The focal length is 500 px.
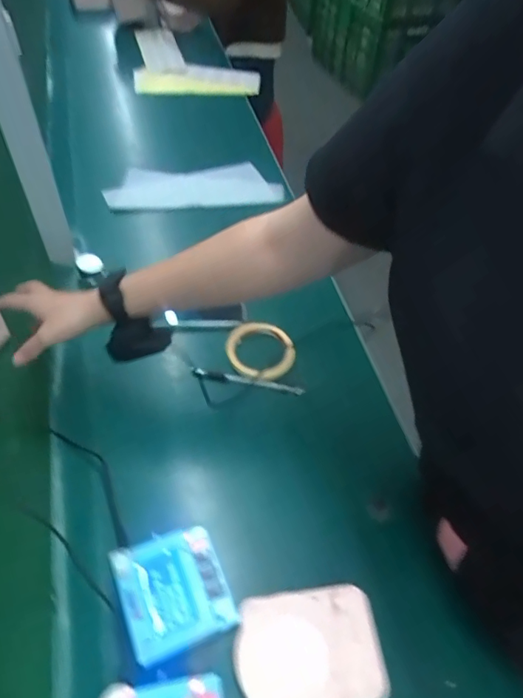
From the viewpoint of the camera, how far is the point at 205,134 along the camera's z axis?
4.393 ft

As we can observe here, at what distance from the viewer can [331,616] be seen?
1.557 ft

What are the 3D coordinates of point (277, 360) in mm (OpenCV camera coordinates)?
(23, 17, 726)

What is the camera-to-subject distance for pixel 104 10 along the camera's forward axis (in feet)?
4.907

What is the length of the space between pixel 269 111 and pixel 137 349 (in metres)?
1.259

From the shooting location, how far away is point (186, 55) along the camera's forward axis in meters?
1.325

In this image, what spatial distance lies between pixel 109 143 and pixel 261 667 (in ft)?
3.745

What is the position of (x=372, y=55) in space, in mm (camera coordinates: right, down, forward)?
(519, -1367, 2312)

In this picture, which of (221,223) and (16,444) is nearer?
(16,444)

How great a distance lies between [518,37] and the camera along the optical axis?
26.1 centimetres

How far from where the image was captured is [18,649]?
51.9 cm

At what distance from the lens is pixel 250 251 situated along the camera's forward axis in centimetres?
47.8

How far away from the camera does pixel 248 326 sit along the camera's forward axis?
2.382ft

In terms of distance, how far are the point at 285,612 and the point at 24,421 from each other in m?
0.391

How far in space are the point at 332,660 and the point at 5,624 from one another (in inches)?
13.43

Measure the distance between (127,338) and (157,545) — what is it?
0.215 meters

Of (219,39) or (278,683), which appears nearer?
(278,683)

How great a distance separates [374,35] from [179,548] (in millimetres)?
2478

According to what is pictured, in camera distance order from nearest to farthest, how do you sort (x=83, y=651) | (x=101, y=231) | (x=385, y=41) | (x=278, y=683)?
(x=278, y=683), (x=83, y=651), (x=101, y=231), (x=385, y=41)

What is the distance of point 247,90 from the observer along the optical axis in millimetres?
1184

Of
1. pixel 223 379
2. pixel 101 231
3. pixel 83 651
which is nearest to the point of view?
pixel 83 651

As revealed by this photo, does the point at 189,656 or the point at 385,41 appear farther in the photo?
the point at 385,41

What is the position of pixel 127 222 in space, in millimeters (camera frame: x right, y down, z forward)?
(-236, -221, 871)
